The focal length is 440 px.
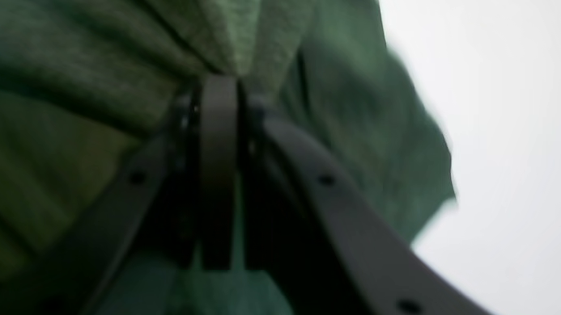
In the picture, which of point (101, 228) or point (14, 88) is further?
point (14, 88)

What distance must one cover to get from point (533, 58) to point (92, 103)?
18.9cm

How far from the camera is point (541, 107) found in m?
0.215

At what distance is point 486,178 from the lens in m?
0.216

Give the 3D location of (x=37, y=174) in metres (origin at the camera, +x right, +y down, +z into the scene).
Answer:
(-0.088, 0.006, 0.152)

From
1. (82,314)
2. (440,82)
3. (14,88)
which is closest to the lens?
(82,314)

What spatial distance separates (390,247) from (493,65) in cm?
16.7

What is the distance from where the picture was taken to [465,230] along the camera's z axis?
219 mm

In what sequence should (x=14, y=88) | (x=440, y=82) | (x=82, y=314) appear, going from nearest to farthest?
1. (x=82, y=314)
2. (x=14, y=88)
3. (x=440, y=82)

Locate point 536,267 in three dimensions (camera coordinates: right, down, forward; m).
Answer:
(0.122, 0.053, 0.231)

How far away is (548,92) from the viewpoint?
0.705 feet

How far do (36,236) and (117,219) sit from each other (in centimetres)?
10.5

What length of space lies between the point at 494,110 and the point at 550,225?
65mm

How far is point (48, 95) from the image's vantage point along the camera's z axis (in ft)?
0.487

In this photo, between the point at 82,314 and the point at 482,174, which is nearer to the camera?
the point at 82,314

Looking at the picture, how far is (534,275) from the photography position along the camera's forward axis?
0.231 m

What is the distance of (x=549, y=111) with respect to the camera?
21.6cm

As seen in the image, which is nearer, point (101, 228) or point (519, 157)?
point (101, 228)

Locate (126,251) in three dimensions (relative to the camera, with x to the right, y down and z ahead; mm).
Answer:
(-23, 14, 65)

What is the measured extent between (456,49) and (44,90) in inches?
6.70

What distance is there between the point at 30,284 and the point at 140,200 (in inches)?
0.91

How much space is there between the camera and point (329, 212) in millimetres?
75

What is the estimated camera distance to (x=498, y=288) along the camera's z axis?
22.8 cm
